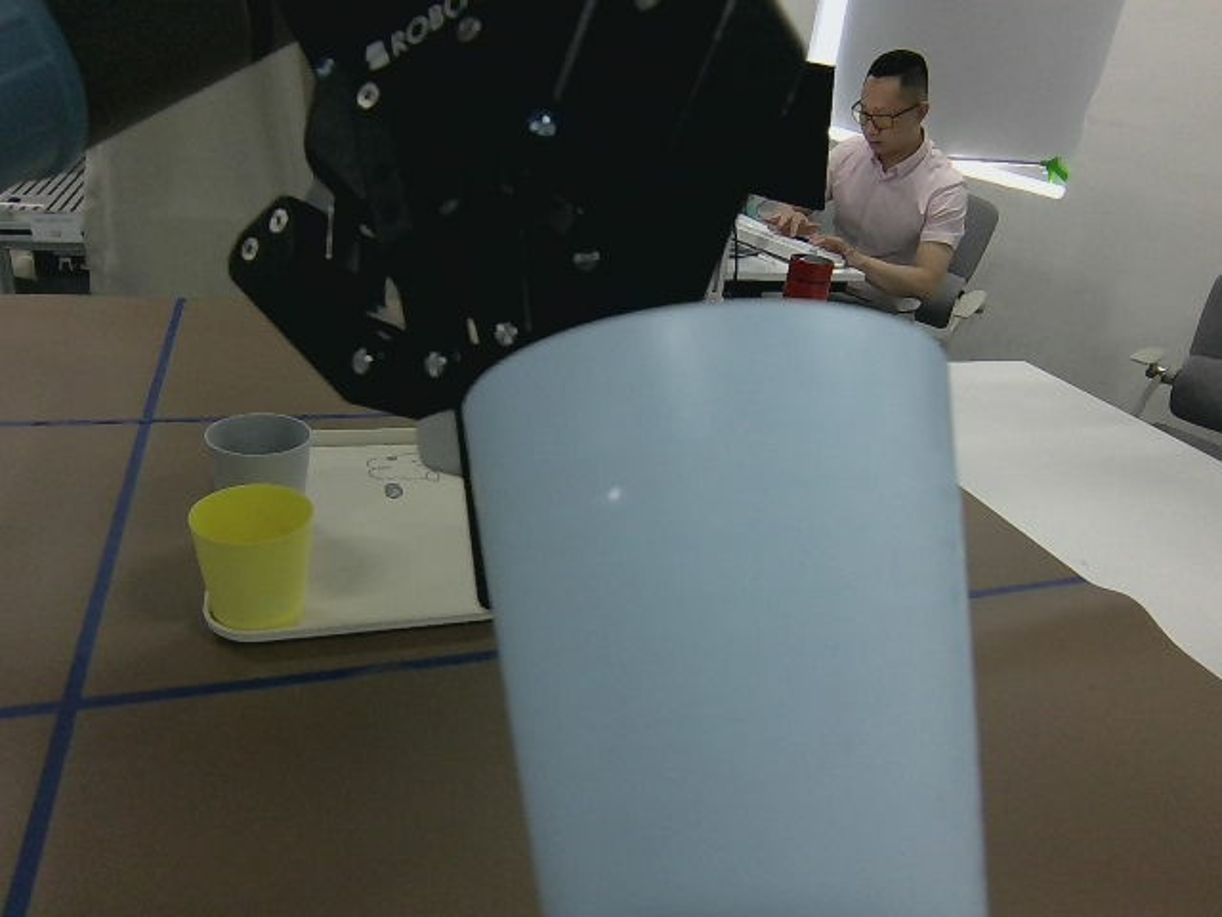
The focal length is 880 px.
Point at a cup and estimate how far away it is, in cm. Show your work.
Location: (249, 526)
Edges: (250, 484), (250, 629)
Size in pixels = 629 − 484 = 145 px
Physical size ≈ 9.9 cm
Distance from the camera = focal length × physical size ÷ size in pixels = 880 × 9.9 ÷ 145 = 60.1 cm
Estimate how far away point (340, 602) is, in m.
0.64
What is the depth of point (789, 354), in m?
0.12
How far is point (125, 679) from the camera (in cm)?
55.2
